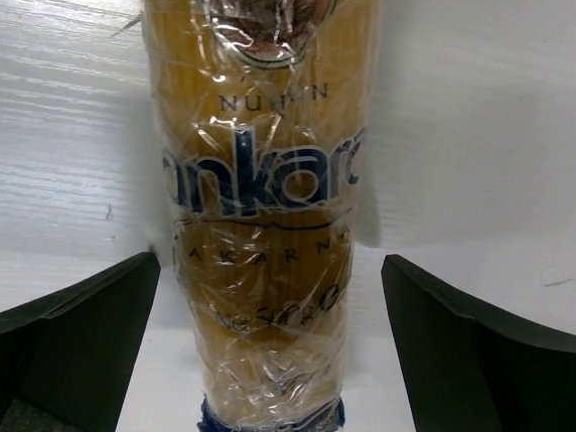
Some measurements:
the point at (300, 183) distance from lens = 3.8 in
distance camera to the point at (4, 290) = 6.0 in
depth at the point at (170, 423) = 8.0 in
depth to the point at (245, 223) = 4.0 in
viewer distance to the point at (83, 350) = 3.8 in
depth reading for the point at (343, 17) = 3.3 in
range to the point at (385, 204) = 6.0 in
